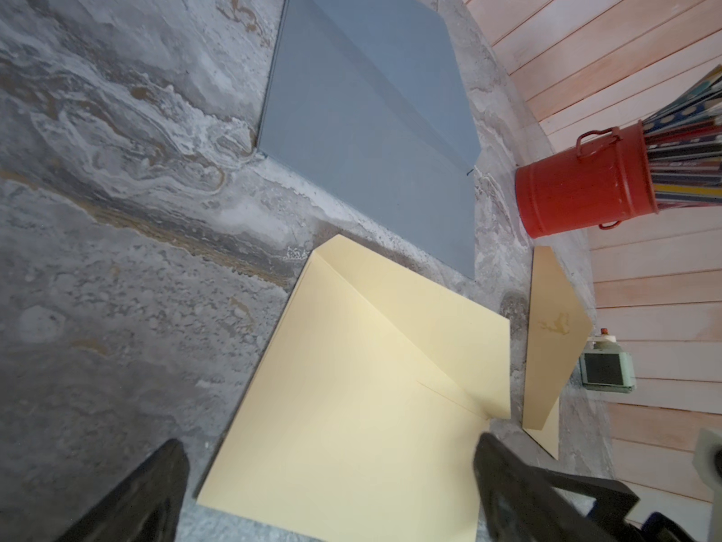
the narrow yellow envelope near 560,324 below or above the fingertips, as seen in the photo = above
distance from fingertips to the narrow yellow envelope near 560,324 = 13.6 in
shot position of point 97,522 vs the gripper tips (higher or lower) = lower
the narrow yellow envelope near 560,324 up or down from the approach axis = down
